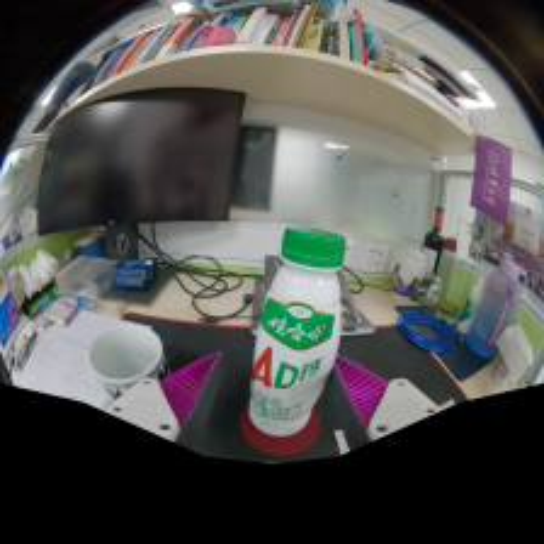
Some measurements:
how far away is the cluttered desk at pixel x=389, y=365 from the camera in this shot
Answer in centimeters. 28.6 cm
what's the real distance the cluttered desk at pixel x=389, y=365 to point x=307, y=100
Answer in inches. 22.9 in
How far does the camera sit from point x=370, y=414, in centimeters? 7.1 cm
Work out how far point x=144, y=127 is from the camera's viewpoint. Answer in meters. 0.309 m
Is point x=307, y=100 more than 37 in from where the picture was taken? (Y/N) N
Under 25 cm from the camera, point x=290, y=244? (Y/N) Y
